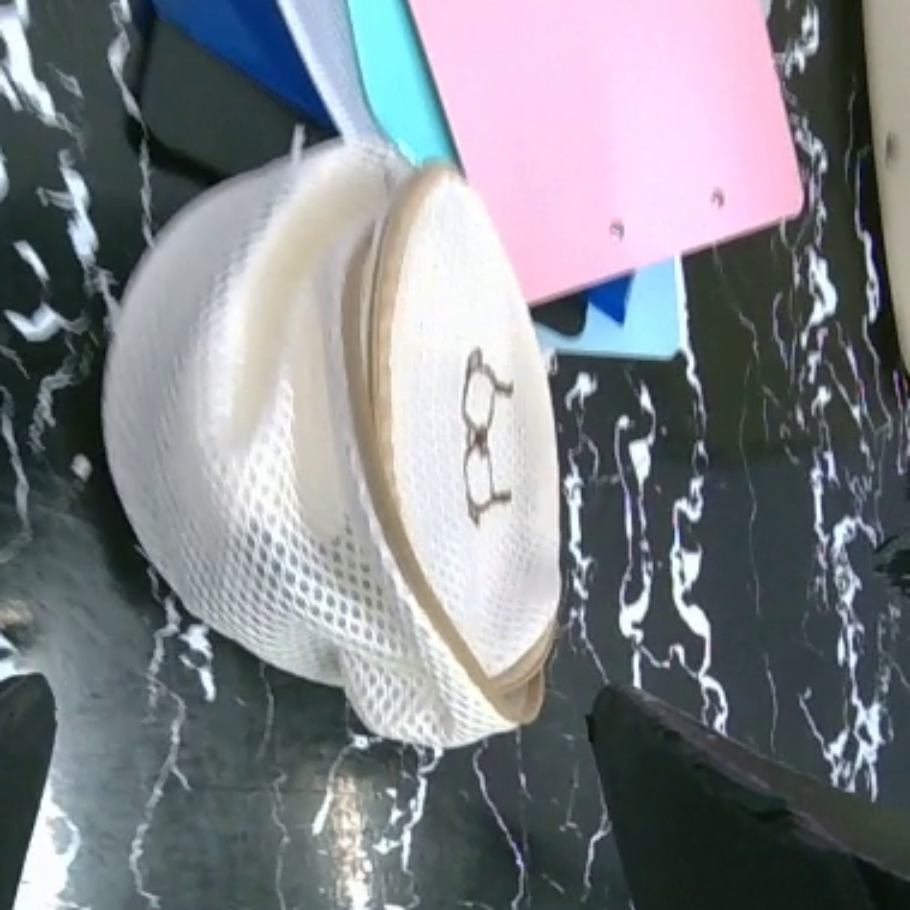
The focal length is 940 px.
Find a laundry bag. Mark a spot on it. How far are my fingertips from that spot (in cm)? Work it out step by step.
Where the fingertips would meet: pixel (325, 692), depth ≈ 14.9 cm
Laundry bag: pixel (330, 442), depth ≈ 24.0 cm
Forward = object depth − fingertip depth = 24.0 − 14.9 = 9.1 cm
Right of the fingertips ≈ 0.0 cm
Down from the fingertips ≈ -5.2 cm
Total distance = √(forward² + right² + down²) = √(9.1² + 0.0² + (-5.2)²) = 10.5 cm
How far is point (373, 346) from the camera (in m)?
0.240
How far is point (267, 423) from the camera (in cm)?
24.3
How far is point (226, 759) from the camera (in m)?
0.333
